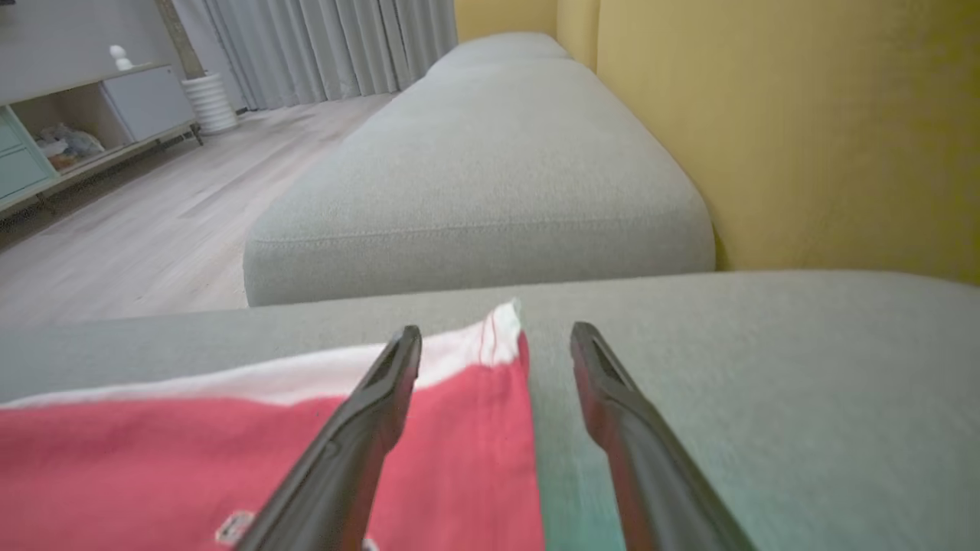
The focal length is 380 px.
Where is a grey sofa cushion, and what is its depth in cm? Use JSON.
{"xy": [505, 182], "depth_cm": 42.3}
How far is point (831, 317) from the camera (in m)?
0.196
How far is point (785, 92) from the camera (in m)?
0.314
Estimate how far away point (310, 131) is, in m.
2.339
